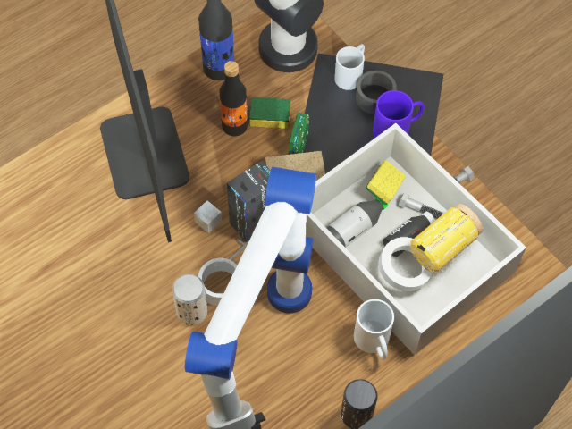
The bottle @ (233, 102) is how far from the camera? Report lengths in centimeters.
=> The camera is 247 centimeters from the bottle @ (233, 102).
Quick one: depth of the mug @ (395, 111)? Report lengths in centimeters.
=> It's roughly 259 centimeters from the lens.
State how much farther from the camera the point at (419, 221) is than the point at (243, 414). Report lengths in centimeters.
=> About 41 centimeters further away.
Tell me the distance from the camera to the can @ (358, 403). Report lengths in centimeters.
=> 216 centimeters from the camera.
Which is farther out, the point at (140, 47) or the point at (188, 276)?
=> It's the point at (140, 47).
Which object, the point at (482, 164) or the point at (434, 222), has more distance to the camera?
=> Looks like the point at (482, 164).
